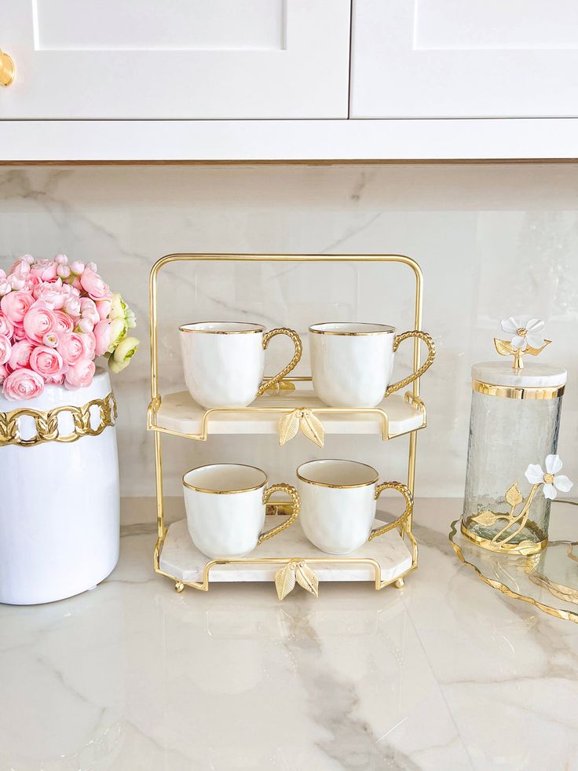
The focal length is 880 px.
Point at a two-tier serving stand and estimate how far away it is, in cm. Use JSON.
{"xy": [265, 419], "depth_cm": 94.7}
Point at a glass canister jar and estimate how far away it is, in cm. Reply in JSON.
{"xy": [511, 448], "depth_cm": 107.4}
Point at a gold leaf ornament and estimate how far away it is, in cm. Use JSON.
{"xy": [301, 425], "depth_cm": 93.8}
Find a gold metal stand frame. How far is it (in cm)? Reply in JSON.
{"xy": [281, 409], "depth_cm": 94.9}
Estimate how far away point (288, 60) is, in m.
0.83
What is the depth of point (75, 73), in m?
0.84
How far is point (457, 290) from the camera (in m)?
1.15
